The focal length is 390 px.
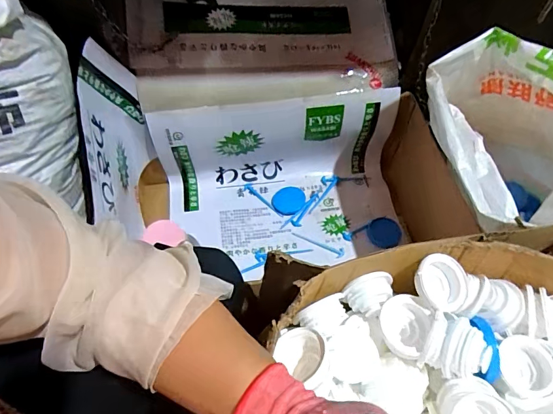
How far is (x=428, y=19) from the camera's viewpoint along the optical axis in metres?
0.746

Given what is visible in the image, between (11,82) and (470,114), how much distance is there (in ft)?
2.976

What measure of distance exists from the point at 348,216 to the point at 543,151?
1.509 ft

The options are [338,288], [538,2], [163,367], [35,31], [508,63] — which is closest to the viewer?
[163,367]

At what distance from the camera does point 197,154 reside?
899mm

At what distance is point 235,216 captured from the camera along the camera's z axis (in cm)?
94.3

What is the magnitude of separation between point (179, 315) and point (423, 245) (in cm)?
33.3

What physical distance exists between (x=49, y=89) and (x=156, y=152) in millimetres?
322

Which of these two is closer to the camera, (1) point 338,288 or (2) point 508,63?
(1) point 338,288

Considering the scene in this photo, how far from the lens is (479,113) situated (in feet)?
2.929

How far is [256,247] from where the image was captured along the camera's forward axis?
35.35 inches

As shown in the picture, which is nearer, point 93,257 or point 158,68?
point 93,257

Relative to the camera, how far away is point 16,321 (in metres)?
0.264

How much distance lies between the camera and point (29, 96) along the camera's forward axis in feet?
1.842

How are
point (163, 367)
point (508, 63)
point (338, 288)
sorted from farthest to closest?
point (508, 63)
point (338, 288)
point (163, 367)

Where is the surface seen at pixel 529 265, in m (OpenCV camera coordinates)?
(0.344, 0.079, 0.514)

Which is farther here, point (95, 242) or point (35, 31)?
point (35, 31)

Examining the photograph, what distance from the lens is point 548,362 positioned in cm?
47.1

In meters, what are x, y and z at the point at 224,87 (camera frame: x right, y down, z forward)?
(-0.107, -0.246, 0.794)

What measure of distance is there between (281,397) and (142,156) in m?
0.733

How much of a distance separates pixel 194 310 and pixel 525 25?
102.4 centimetres

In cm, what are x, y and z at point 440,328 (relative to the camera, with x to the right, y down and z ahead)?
(19.9, 14.7, 46.4)

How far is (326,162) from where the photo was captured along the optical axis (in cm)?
100.3
